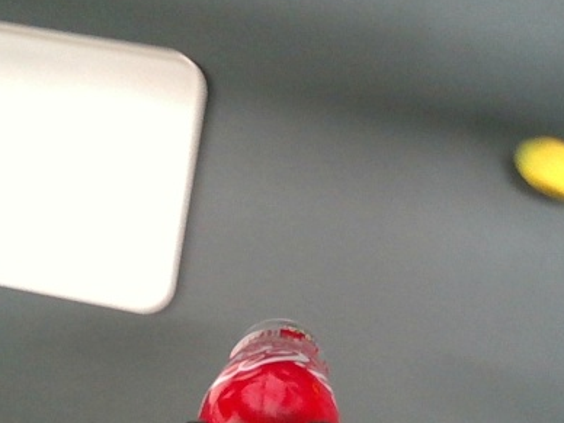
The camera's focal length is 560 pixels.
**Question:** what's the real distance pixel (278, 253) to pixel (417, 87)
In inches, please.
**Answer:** 8.6 in.

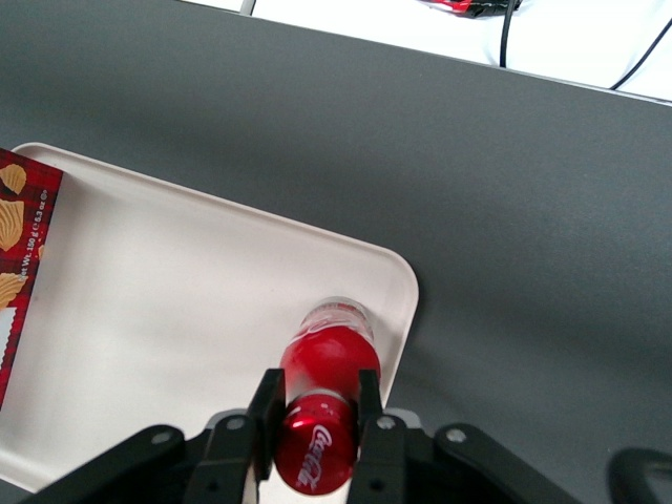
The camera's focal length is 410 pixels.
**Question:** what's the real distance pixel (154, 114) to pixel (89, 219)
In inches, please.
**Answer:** 4.2 in.

